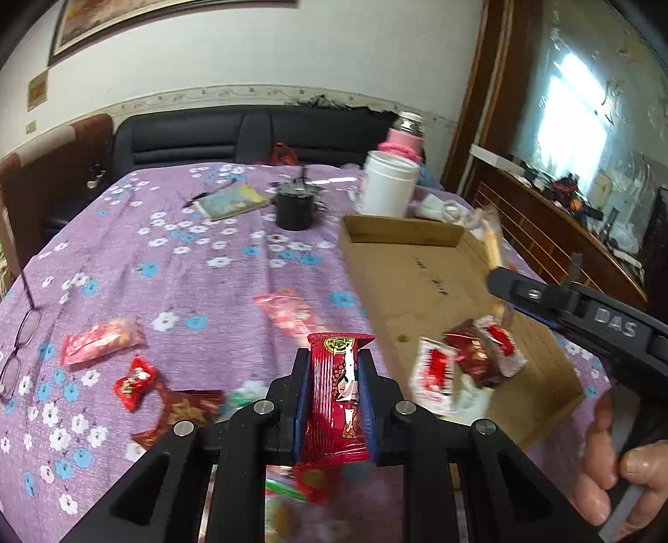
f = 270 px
more distant: the shallow brown cardboard tray near <426, 286> or the red foil snack packet near <336, 399> = The shallow brown cardboard tray
farther from camera (the purple flowered tablecloth near <172, 291> vs the spot at pixel <275, 78>) = The spot at pixel <275, 78>
excess range of the spot at pixel <170, 391> relative to the spot at pixel <417, 431> = 76 millimeters
distance from camera to the spot at pixel <548, 187> = 792 millimeters
